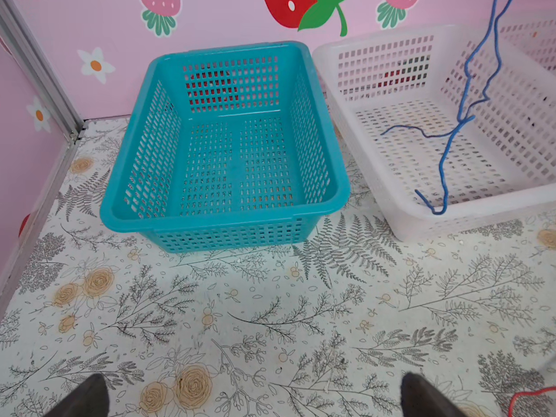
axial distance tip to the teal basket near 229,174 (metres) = 0.39
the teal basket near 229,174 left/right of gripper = left
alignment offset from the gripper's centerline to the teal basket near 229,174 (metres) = left by 0.04 and down by 0.07
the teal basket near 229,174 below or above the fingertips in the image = above
